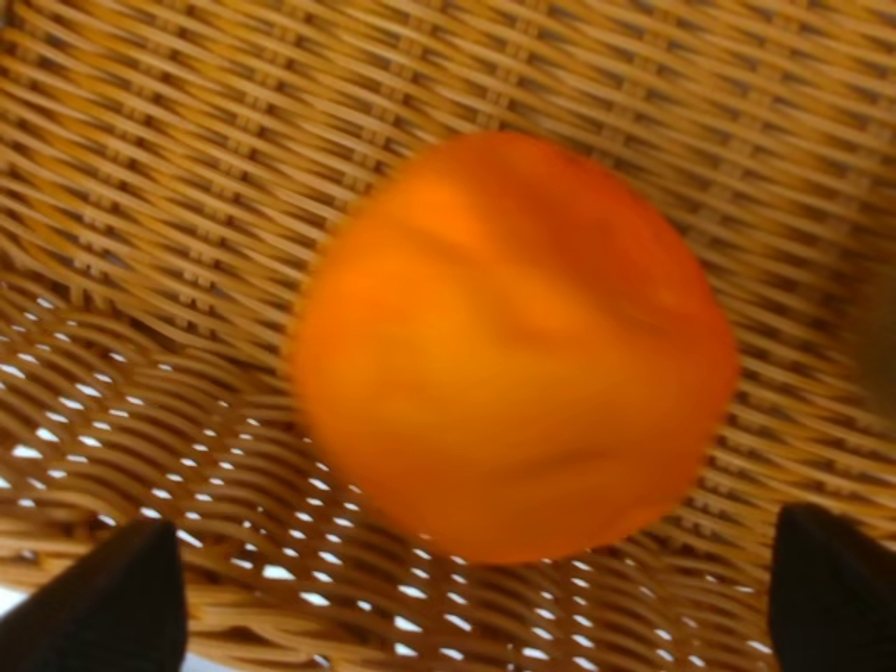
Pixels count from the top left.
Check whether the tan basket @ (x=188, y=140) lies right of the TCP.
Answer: No.
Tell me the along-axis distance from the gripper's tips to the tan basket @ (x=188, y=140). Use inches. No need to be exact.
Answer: 4
